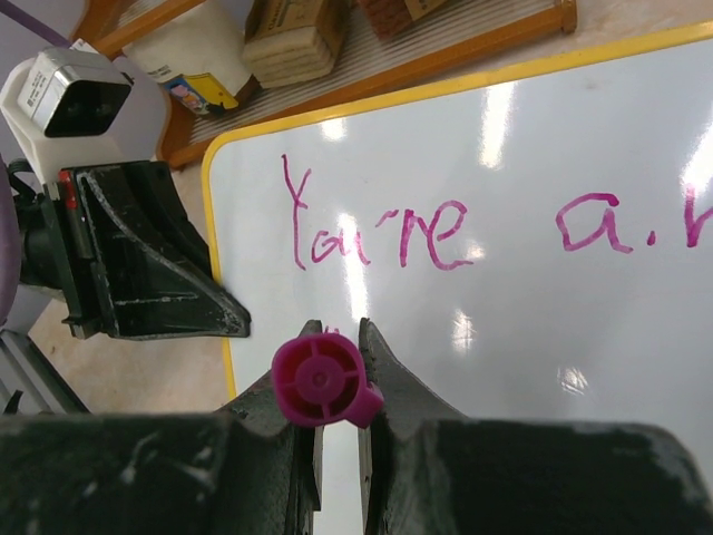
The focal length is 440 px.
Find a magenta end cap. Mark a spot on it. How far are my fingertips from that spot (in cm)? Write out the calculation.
Where the fingertips would meet: at (345, 330), depth ≈ 14.9 cm
Magenta end cap: at (321, 381), depth ≈ 7.8 cm
Forward = object depth − fingertip depth = 7.8 − 14.9 = -7.1 cm
Right of the fingertips ≈ -0.3 cm
Down from the fingertips ≈ -0.1 cm
Distance = √(forward² + right² + down²) = √((-7.1)² + (-0.3)² + (-0.1)²) = 7.1 cm
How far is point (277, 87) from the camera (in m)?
0.536
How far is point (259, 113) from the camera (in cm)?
53.9
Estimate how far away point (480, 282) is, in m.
0.179
